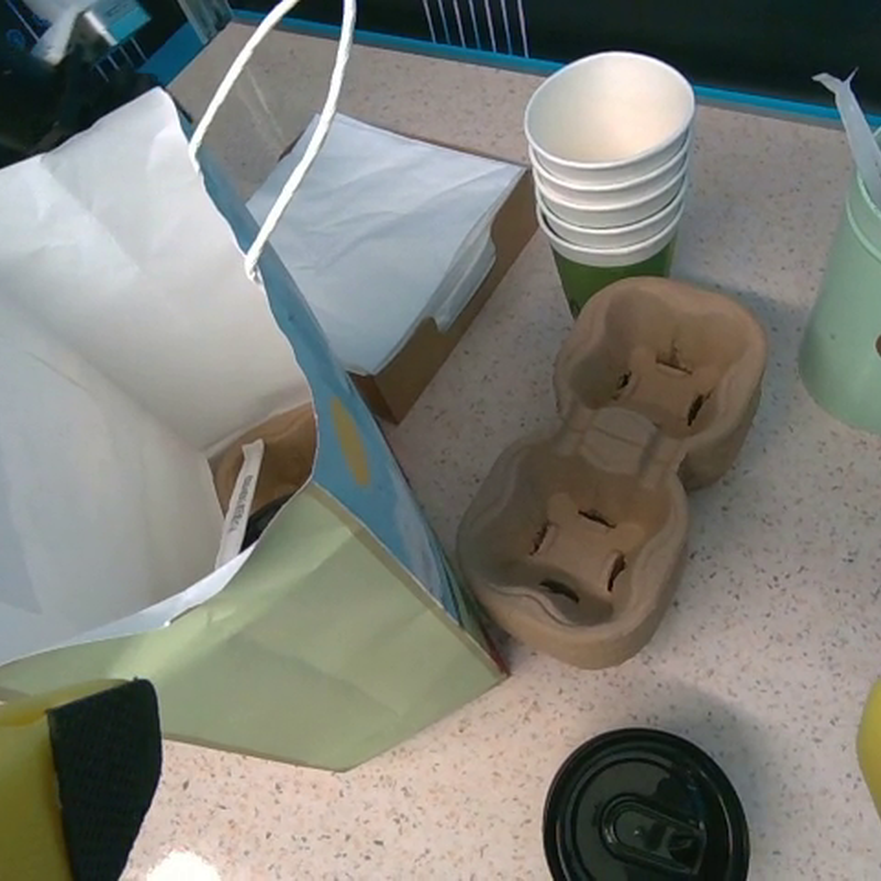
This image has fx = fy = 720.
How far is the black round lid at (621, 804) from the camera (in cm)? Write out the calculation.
Actual span ≈ 8.8 cm
Endpoints: (546, 804), (740, 804)
Apparent span = 740 − 546 = 194 px
Distance = focal length × actual span / apparent span = 720 × 8.8 / 194 = 32.7 cm
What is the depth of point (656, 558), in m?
0.338
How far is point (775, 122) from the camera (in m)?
0.587
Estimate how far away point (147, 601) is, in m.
0.319
